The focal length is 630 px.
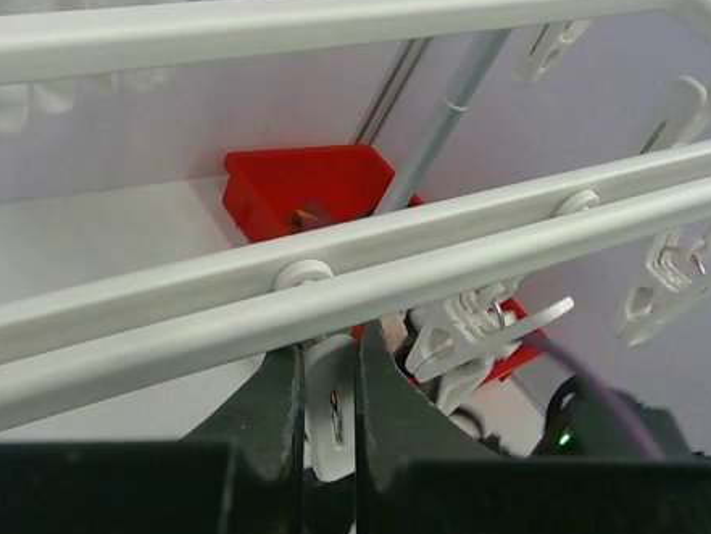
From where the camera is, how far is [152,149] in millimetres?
808

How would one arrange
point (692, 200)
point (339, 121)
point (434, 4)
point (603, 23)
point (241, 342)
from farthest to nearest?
1. point (339, 121)
2. point (603, 23)
3. point (434, 4)
4. point (692, 200)
5. point (241, 342)

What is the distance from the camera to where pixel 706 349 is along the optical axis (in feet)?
2.639

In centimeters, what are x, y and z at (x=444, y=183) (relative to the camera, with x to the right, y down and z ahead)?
(14.2, -13.5, 101.9)

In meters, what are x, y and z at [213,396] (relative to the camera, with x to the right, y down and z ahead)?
(-0.150, 0.136, 0.665)

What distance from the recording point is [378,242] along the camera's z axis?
0.431ft

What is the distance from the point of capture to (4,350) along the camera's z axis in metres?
0.104

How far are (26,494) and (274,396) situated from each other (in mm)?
64

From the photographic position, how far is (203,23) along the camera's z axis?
0.161 metres

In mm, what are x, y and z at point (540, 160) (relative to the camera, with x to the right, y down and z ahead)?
(264, -152, 902)

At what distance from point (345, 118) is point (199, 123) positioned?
28.9 cm

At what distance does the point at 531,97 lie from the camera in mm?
891

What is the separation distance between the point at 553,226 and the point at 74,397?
4.15 inches

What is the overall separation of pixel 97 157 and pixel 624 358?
74.2cm

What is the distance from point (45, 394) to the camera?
0.326ft

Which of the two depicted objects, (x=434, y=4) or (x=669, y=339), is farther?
(x=669, y=339)

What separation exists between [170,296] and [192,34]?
81 mm

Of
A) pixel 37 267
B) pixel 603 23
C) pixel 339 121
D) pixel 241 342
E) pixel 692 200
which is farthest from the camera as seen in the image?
pixel 339 121

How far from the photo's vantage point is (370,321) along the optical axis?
0.448 feet

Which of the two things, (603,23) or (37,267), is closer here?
(37,267)

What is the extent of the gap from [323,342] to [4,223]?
697mm

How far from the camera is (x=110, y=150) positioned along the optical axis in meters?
0.764

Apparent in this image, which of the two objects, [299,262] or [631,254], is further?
[631,254]
